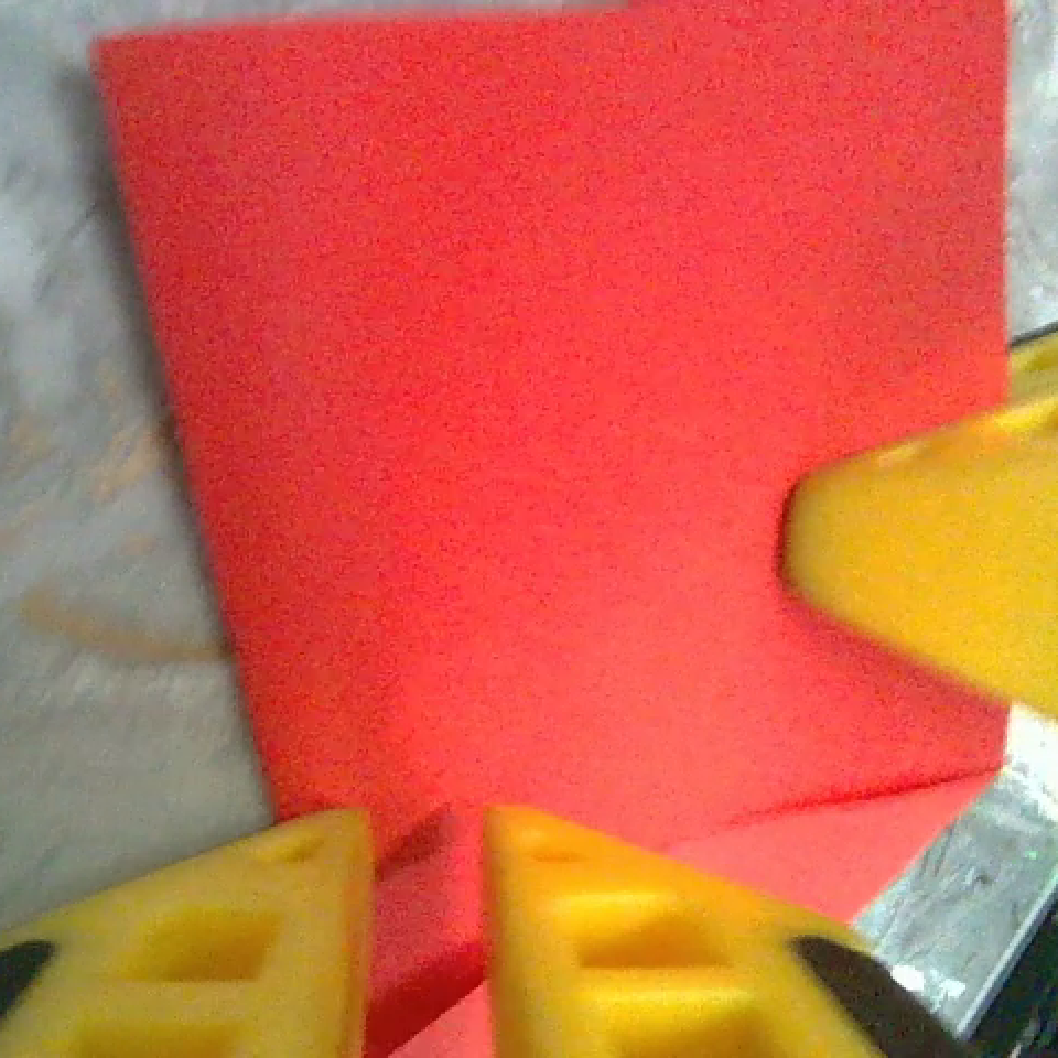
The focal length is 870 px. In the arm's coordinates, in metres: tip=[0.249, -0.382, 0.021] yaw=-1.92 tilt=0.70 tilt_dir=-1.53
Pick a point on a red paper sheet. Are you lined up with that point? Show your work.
Red paper sheet: pixel (523, 296)
Spot straight below the gripper: (417, 855)
Offset right in the picture ≈ 0.012 m
Offset up in the picture ≈ 0.059 m
Picture right, in the arm's axes = (cos(yaw), sin(yaw)) = (cos(-1.92), sin(-1.92)) = (-0.342, -0.940)
Picture up, in the arm's axes = (-sin(yaw), cos(yaw)) = (0.940, -0.342)
Move = offset right × picture right + offset up × picture up = 0.012 × (-0.342, -0.940) + 0.059 × (0.940, -0.342) = (0.051, -0.031) m
Goal = tip + move = (0.249, -0.382) + (0.051, -0.031) = (0.300, -0.413) m
Length of the move = √(0.051² + (-0.031)²) = 0.060 m
Lined up (within 0.02 m)? 0.060 ≥ 0.02, so no
